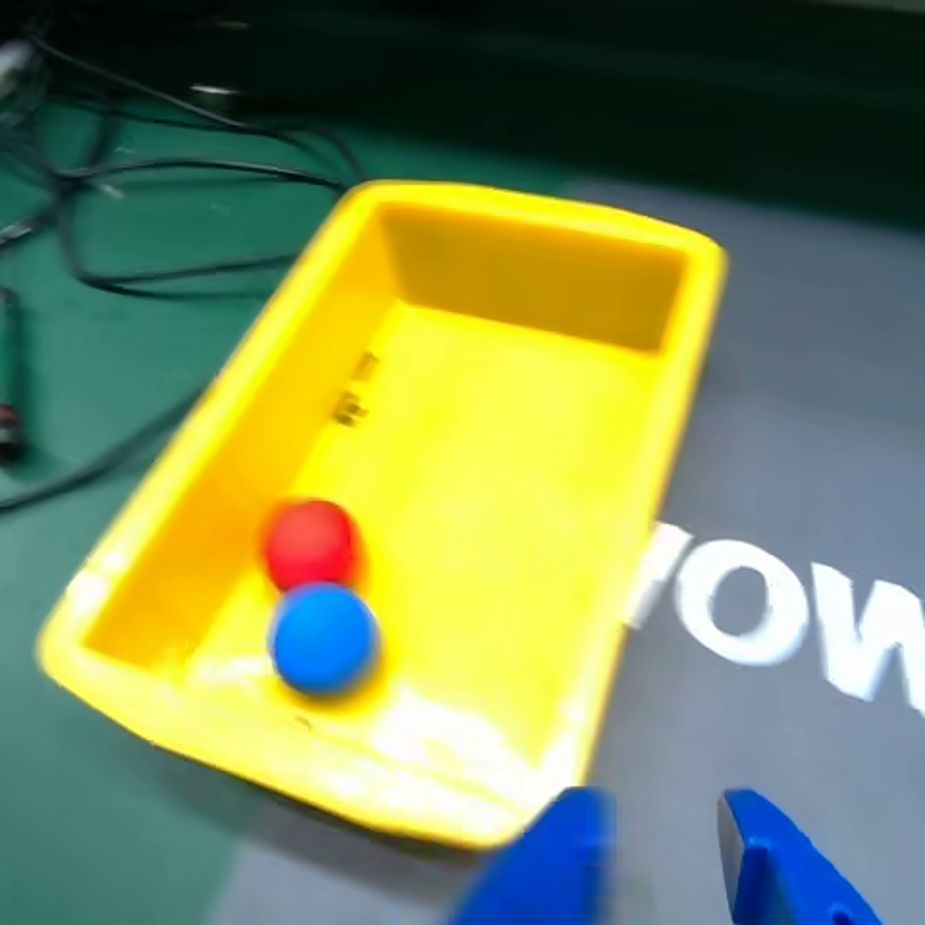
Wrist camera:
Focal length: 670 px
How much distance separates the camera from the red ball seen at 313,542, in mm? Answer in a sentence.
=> The red ball seen at 313,542 lies at roughly 224 millimeters from the camera.
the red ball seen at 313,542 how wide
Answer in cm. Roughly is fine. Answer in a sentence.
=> To grasp the red ball seen at 313,542, the gripper must open about 3 centimeters.
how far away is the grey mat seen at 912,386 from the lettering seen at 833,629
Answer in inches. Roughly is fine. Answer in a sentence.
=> The lettering seen at 833,629 and the grey mat seen at 912,386 are 4 inches apart.
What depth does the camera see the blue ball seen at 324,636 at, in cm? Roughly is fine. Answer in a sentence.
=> The blue ball seen at 324,636 appears at a camera distance of 21 centimeters.
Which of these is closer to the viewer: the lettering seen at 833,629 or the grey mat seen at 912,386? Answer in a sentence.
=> Of the grey mat seen at 912,386 and the lettering seen at 833,629, the one nearer the lens is the lettering.
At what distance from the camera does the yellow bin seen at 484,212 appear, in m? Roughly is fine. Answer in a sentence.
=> The depth of the yellow bin seen at 484,212 is 0.25 meters.
